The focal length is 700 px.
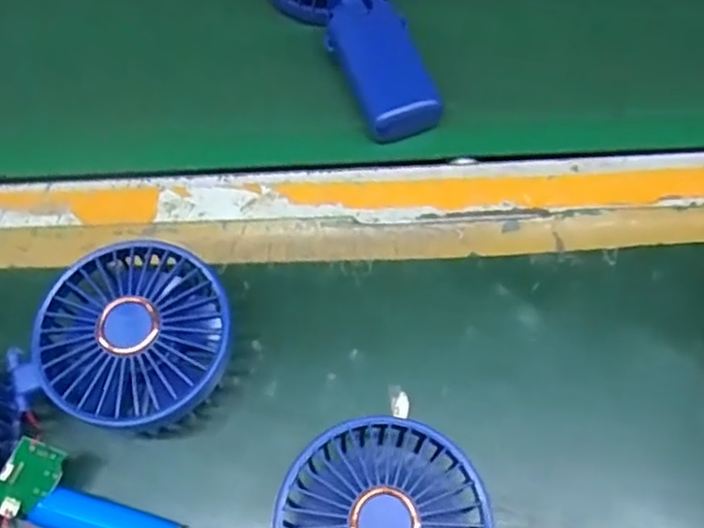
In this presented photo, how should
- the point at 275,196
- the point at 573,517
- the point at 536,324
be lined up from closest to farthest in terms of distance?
the point at 573,517, the point at 536,324, the point at 275,196

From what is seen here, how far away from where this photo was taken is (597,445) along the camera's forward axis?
33.0 cm

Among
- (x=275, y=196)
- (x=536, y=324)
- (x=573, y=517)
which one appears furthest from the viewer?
(x=275, y=196)

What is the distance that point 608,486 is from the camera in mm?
323

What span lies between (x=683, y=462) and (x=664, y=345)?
0.059 meters

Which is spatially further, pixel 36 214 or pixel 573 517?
pixel 36 214

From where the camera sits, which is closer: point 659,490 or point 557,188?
point 659,490

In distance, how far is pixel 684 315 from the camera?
36.3 cm

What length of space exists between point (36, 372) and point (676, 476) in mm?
297

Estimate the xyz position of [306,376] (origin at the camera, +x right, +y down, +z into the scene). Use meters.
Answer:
(-0.023, 0.056, 0.348)

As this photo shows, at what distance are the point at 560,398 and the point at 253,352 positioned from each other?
6.04 inches

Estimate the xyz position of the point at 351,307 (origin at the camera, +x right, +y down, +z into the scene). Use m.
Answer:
(-0.001, 0.023, 0.366)

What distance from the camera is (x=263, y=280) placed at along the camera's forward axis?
14.54 inches

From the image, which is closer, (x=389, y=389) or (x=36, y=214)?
(x=389, y=389)

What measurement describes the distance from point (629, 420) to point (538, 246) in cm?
10.2

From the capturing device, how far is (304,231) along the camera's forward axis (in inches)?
14.86

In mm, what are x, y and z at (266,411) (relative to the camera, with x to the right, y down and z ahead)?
(-42, 72, 340)

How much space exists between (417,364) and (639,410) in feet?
0.360

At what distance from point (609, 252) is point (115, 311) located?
257mm

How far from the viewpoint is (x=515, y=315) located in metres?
0.360

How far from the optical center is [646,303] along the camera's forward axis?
36.6 cm

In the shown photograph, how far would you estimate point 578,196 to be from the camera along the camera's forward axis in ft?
1.275

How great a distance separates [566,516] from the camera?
0.321 m
